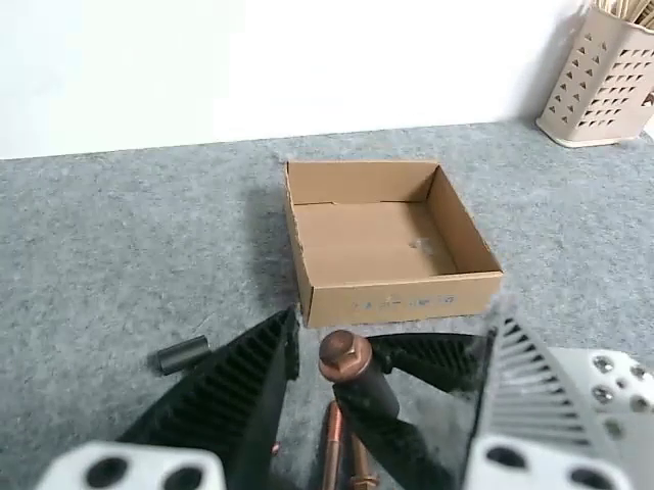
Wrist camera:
[INFO] pixel (434, 302) vs pixel (206, 100) nearer: pixel (434, 302)
[INFO] depth reading for pixel (26, 26): 38.1 cm
[INFO] deeper of pixel (431, 263) and the spare bolt seen at (332, 444): pixel (431, 263)
[INFO] Distance (pixel (26, 26), the spare bolt seen at (332, 444)): 40.9 cm
[INFO] dist pixel (206, 100) to pixel (131, 293): 22.6 cm
[INFO] 3D dist pixel (154, 376) to pixel (431, 263): 25.0 cm
[INFO] pixel (190, 47) depth: 43.9 cm
